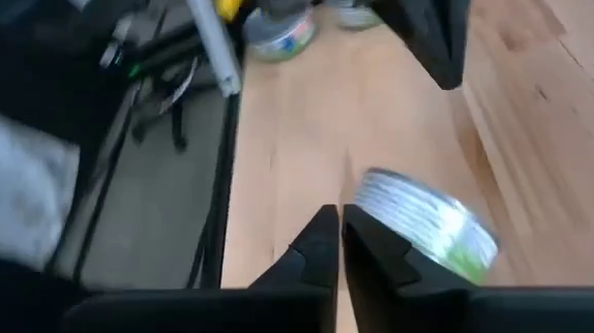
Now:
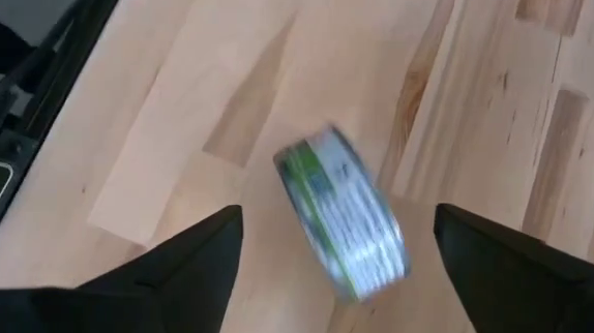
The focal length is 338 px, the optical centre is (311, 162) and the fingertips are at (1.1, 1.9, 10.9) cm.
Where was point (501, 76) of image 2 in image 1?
[535, 93]
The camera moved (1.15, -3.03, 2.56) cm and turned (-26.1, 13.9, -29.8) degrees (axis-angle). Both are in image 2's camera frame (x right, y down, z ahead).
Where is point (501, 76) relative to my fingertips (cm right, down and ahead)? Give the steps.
In image 1: (535, 93)
Lens distortion: small
With the camera's turn undone = (535, 93) rotated by (26.1, -13.9, 29.8) degrees = (496, 45)
Disparity in y = 45 - 76 = -31 px
Pixels from centre = 45 - 162 = -117 px
Depth = (focal length * move down - pixels from centre * move ahead) / disparity = (338 * (-3.03) - (-117) * 2.56) / (-31) = (-1024.14 - (-299.52)) / (-31) = -724.62 / (-31) = 23.4 cm
Right of the camera ≈ 13.3 cm
Down from the camera ≈ -6.1 cm
From the fingertips = (right, down, depth) - fingertips = (13.3, -6.1, 23.4) - (1.1, 1.9, 10.9) = (12.2, -8.0, 12.5) cm
Would closing now pinch that exact spot? no
